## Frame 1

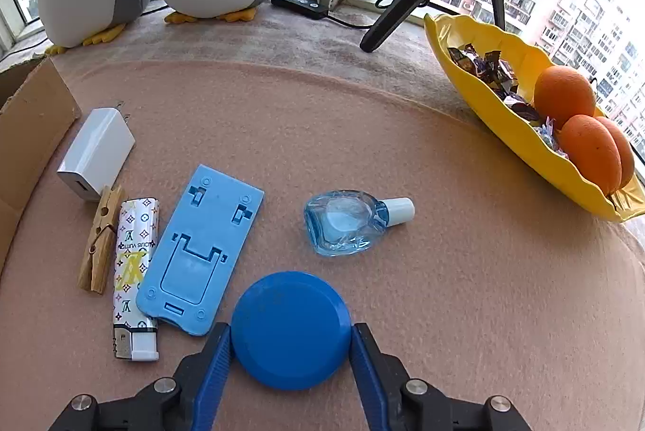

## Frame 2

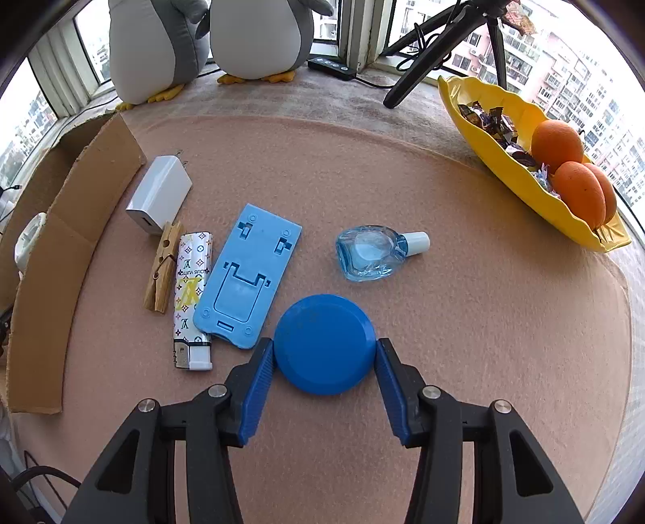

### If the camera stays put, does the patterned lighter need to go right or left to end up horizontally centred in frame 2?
right

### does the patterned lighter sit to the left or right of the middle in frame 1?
left

